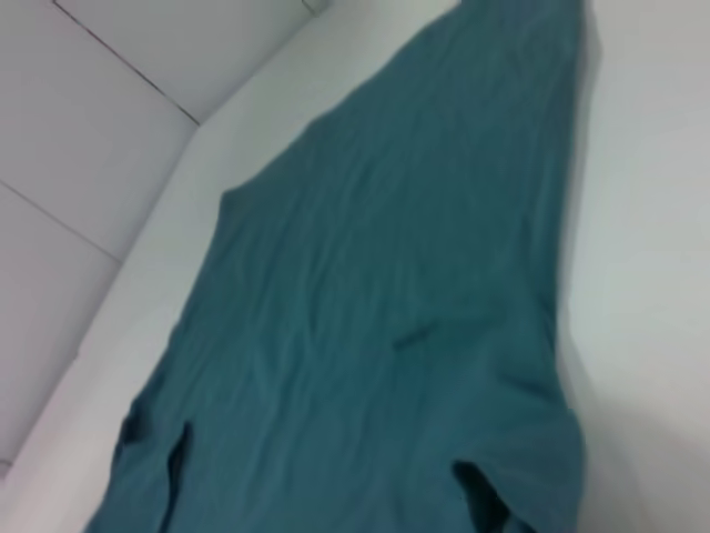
Report the point-to-point distance between the blue shirt at (412, 311) and pixel (458, 26).
Answer: Approx. 35.9 cm.
dist pixel (395, 283) to pixel (649, 139)?
Answer: Approx. 18.4 cm.
What depth does the camera see the blue shirt at (412, 311) at?
Answer: Approx. 43.1 cm.
